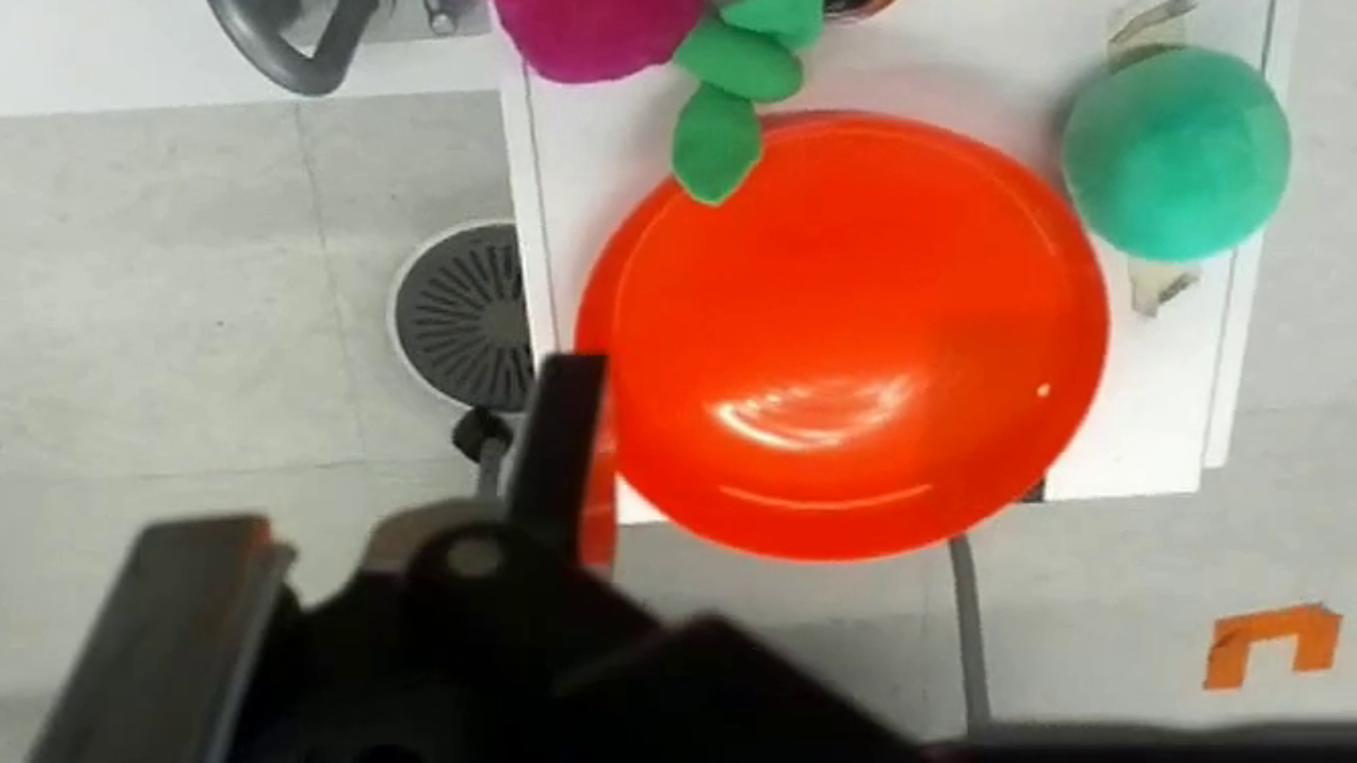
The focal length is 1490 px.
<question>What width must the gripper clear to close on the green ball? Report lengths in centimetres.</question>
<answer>Approximately 6.8 cm.</answer>
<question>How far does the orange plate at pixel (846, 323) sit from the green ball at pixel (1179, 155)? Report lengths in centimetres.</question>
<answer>Roughly 13.9 cm in a straight line.</answer>
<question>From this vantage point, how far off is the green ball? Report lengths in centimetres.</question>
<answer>Close to 44.4 cm.</answer>
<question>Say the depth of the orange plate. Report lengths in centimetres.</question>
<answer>Looks like 53.0 cm.</answer>
